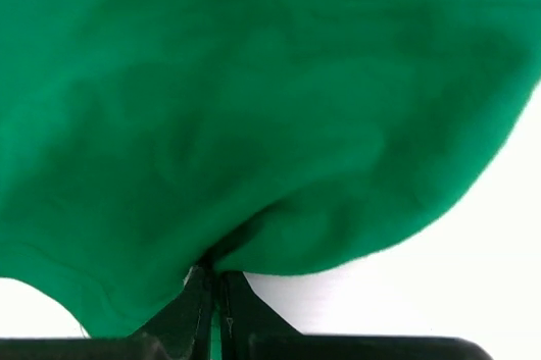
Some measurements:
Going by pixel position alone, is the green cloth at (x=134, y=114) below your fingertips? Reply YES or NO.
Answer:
NO
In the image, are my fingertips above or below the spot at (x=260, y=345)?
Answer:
above
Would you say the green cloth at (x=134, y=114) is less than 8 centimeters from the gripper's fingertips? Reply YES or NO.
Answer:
YES
